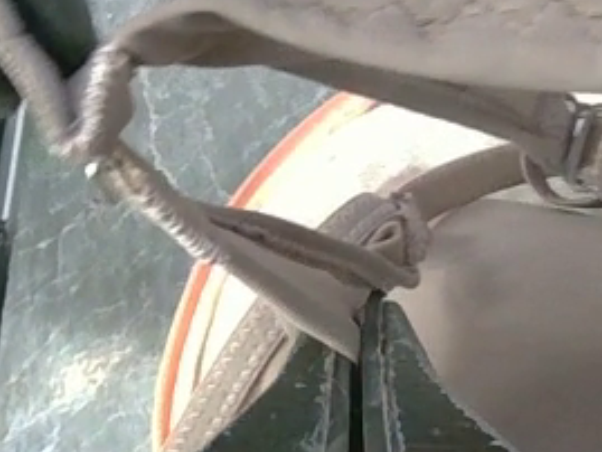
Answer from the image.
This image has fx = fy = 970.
Q1. From the camera, how far is the surface at (x=278, y=14)?
A1. Around 0.101 metres.

Q2. what is distance of the surface at (x=72, y=390) to the camera
A2. Roughly 0.331 metres.

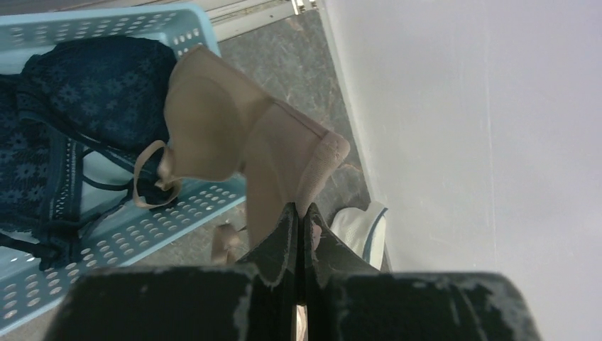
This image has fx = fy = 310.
Q3. From the camera, how far is the surface at (x=378, y=157)?
A3. Around 0.642 metres.

Q4. what is distance of the surface at (x=527, y=150) to the camera
A4. Roughly 0.442 metres.

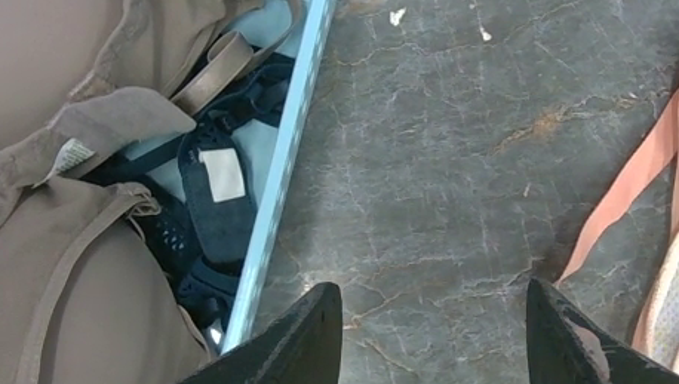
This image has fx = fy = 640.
Q5. From the camera, how far is the surface at (x=427, y=24)?
A5. Around 0.339 metres.

Q6. what is distance of the surface at (x=344, y=83) to the camera
A6. Roughly 0.337 metres.

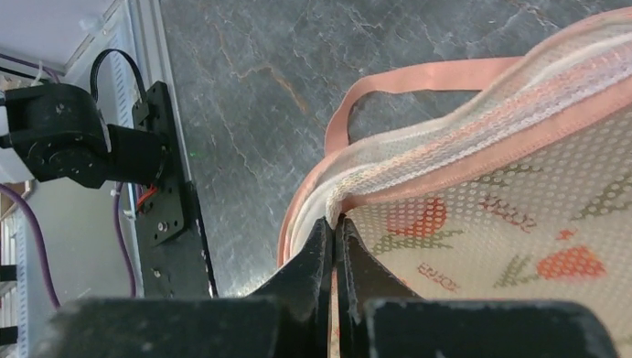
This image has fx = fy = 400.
Q7. From the camera, how far is the surface at (x=148, y=110)?
A7. Around 0.500 metres.

Q8. what is distance of the surface at (x=470, y=149) to the camera
A8. Roughly 0.137 metres.

